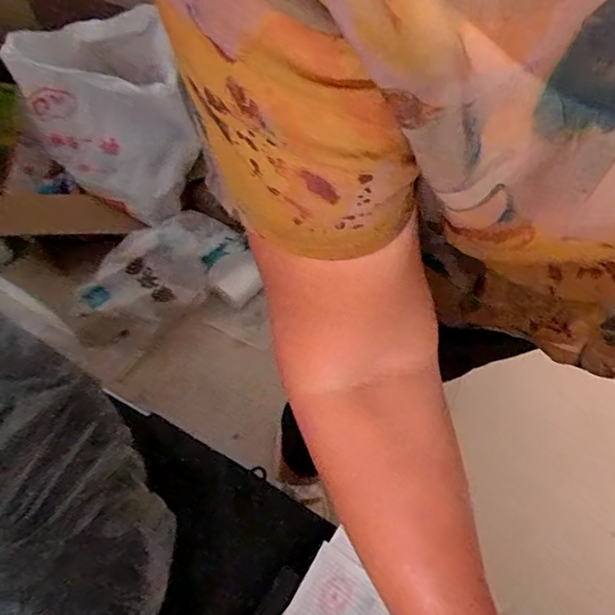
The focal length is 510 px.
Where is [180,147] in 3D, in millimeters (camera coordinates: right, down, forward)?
(-268, -337, 1086)

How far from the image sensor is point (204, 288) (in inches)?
47.18

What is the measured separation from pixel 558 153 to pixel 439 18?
0.210 ft

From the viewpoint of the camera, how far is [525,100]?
0.159m

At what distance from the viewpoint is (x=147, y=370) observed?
1140 millimetres

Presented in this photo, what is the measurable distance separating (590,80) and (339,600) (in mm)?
629

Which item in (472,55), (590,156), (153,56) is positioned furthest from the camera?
(153,56)

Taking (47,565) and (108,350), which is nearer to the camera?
(47,565)

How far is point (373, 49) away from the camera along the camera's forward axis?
13.7 cm

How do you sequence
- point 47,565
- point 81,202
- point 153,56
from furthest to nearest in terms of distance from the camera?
point 81,202 → point 153,56 → point 47,565

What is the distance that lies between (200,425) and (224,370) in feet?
0.455

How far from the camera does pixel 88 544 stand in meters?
0.341

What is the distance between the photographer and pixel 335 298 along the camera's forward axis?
22.9cm

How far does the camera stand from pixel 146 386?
113.3 centimetres

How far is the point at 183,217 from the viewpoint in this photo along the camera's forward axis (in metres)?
1.154

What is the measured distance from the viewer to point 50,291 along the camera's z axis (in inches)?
39.61

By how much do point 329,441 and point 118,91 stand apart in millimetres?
844

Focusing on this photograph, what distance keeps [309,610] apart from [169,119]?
2.909 ft

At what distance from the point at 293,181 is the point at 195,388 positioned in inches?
40.81

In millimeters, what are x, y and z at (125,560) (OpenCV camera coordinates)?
(-129, 180, 365)

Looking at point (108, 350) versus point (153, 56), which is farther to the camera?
point (108, 350)

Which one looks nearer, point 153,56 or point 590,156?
point 590,156

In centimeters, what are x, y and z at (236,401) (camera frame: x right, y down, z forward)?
(-16.0, 21.4, 116.6)
